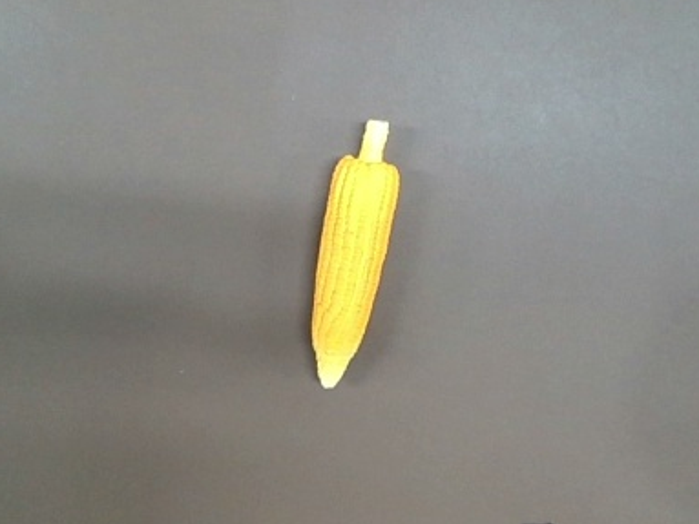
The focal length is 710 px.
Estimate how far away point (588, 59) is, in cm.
52.5
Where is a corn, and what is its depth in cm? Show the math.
Pixel: (364, 188)
Opposite edges: (326, 388), (377, 120)
Apparent size = sqrt((377 - 326)^2 + (388 - 120)^2) = 273 px
Actual size ≈ 20.8 cm
Distance = focal length * actual size / apparent size = 710 * 20.8 / 273 = 54.1 cm
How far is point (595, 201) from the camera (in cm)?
54.5
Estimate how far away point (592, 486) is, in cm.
59.0
